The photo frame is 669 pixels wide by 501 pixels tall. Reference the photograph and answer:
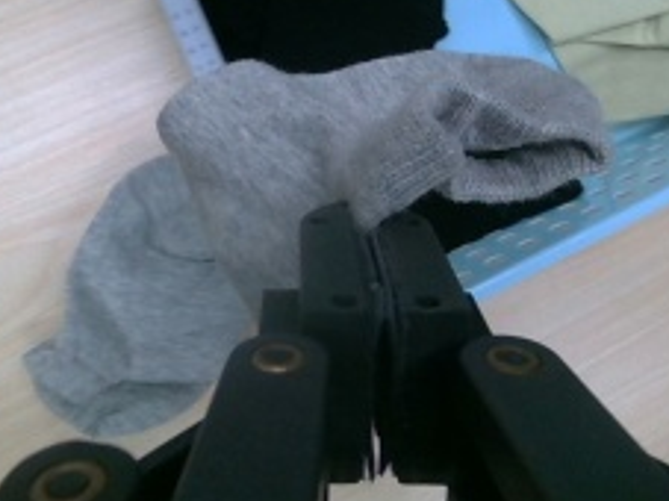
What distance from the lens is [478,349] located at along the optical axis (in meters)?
0.07

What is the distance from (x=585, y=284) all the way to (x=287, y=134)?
0.25 m

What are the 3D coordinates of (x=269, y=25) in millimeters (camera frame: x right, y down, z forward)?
(-28, -96, 266)

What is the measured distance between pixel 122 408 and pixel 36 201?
0.323ft

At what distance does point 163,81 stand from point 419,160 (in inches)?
7.88

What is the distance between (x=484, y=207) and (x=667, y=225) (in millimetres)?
127

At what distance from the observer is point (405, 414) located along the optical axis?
0.274 ft

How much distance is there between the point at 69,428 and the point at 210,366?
0.07 meters

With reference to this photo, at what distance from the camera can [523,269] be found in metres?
0.23

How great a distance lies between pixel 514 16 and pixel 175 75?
16.5 cm

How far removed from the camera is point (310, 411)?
0.208ft

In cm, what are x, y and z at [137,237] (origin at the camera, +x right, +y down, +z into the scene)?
(-8.4, -0.6, 26.7)

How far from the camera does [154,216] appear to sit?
0.27 meters

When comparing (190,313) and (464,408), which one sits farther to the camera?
(190,313)

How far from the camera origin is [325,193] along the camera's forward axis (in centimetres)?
13.4

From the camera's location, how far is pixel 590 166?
132 millimetres

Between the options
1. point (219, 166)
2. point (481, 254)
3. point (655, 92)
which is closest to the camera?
point (219, 166)

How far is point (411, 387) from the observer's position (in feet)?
0.27

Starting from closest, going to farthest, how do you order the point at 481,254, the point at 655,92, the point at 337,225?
the point at 337,225, the point at 481,254, the point at 655,92

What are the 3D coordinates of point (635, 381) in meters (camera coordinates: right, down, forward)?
(0.159, 0.069, 0.353)

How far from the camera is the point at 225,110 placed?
0.14 m

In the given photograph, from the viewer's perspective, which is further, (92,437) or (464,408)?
(92,437)
